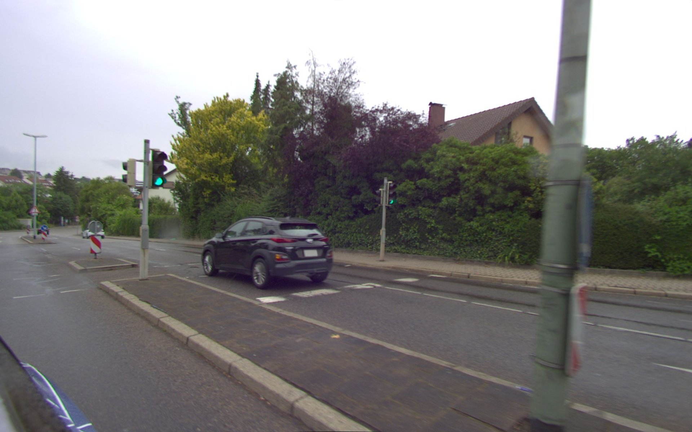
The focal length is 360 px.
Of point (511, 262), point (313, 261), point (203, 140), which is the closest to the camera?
point (313, 261)

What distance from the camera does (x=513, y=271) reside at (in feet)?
34.1

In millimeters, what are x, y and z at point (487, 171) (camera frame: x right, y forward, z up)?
(4991, 12219, 1428)

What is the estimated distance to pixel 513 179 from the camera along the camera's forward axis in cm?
1160

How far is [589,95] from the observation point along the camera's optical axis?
1993 millimetres

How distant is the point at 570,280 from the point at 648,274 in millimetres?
2518

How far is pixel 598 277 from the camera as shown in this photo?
9291 millimetres

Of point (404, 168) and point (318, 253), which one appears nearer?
point (318, 253)

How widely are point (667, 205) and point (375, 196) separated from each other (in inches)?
373

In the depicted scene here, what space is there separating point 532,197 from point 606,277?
3.03 m

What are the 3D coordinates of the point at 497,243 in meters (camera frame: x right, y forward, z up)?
(5.14, 11.82, -0.92)

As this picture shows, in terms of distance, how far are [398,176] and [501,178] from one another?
14.5 feet

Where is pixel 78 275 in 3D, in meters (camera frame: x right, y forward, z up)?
(-6.92, 9.49, -1.57)

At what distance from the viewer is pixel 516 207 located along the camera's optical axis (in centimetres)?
1175

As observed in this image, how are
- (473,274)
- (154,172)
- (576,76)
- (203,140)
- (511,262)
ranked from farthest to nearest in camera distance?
(203,140)
(511,262)
(473,274)
(154,172)
(576,76)

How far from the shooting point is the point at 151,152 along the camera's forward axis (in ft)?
26.2

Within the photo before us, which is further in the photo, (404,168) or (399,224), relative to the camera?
(404,168)

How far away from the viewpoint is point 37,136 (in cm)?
3666

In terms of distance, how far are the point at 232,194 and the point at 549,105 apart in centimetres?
2614

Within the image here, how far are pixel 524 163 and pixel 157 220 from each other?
1377 inches

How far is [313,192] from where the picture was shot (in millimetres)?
18531

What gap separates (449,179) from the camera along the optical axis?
13.1m

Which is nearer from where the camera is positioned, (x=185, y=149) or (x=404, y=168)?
(x=404, y=168)
